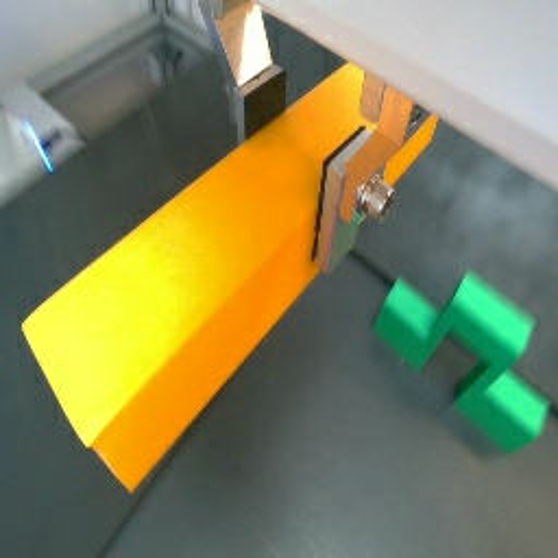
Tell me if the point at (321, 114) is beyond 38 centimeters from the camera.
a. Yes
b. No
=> b.
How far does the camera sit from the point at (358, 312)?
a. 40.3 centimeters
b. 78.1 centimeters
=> a.
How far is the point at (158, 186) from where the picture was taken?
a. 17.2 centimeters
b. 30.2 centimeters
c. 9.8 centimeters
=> b.
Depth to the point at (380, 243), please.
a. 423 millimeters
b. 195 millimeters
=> a.
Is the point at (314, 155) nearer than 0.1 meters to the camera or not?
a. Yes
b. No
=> b.
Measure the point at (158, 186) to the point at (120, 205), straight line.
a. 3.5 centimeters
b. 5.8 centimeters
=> a.
